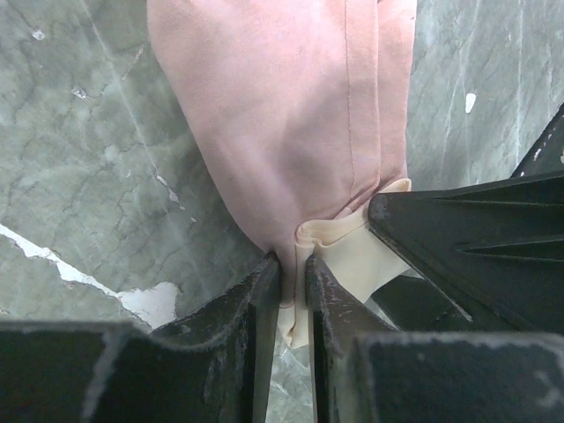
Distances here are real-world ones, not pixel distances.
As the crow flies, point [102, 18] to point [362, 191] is 0.106 m.
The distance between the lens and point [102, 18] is 0.102 m.
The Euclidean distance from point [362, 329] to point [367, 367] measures 0.044 m.
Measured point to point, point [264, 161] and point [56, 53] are 0.065 m apart.
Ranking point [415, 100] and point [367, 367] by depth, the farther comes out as point [415, 100].
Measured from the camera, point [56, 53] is 0.099 m away.
